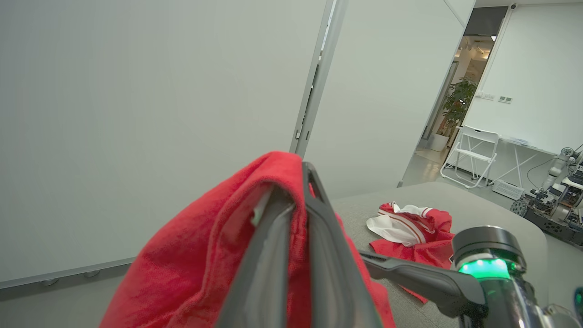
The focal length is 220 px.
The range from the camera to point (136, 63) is forty-eight centimetres.
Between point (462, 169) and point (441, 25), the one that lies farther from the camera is point (462, 169).
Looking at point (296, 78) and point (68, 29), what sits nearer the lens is point (68, 29).
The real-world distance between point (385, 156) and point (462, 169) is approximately two hundred seventy-eight centimetres.
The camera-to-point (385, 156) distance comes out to one hundred twenty-three centimetres.
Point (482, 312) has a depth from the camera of thirteen centimetres.
